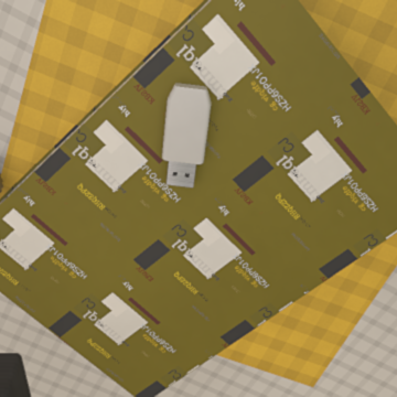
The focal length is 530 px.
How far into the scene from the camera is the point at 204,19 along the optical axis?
8.12 inches

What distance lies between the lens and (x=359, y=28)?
0.24 meters

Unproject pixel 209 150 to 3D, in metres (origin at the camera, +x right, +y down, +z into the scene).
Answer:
(0.005, -0.021, 0.230)

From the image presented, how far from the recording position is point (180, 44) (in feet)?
0.69

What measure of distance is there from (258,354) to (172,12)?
0.20 meters

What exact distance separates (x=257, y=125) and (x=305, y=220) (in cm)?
5.2

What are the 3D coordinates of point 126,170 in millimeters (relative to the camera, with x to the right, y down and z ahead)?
(-32, -13, 235)

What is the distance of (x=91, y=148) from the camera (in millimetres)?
231

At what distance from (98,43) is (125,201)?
2.93 inches

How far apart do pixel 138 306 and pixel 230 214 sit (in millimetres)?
70

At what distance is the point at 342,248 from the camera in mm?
250

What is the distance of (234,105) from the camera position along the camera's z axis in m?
0.22

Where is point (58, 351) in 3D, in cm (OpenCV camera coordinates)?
(-8.7, 9.5, 32.7)

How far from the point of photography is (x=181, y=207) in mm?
243

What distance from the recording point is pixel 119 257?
0.838ft

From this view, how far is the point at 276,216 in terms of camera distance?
0.24m
